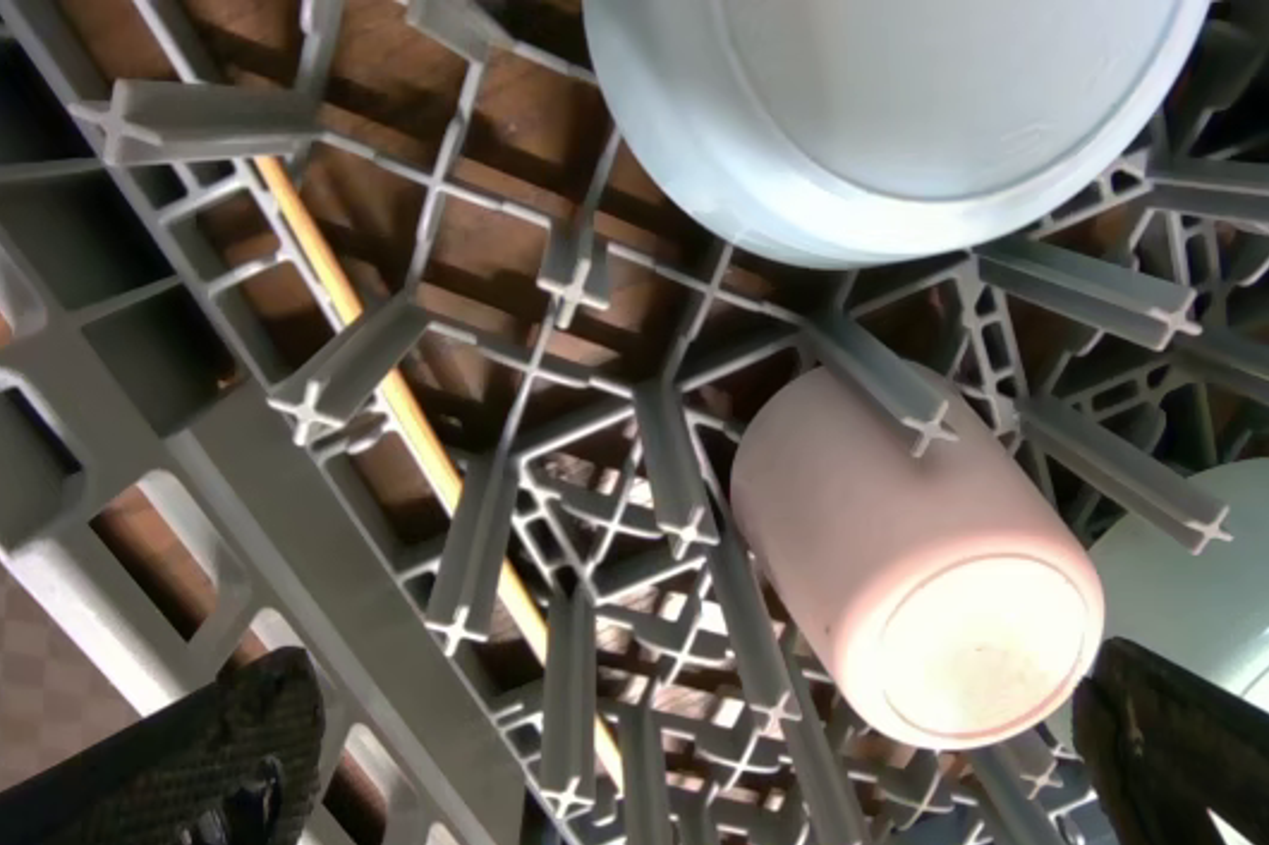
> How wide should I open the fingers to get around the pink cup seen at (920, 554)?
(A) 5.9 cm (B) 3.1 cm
A
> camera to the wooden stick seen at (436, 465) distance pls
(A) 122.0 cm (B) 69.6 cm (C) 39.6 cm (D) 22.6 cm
D
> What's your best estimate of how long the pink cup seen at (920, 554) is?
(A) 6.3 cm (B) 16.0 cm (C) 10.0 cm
C
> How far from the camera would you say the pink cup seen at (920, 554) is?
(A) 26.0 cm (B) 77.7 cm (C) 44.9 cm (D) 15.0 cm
D
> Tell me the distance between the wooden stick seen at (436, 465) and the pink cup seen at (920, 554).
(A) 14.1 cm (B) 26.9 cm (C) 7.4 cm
A
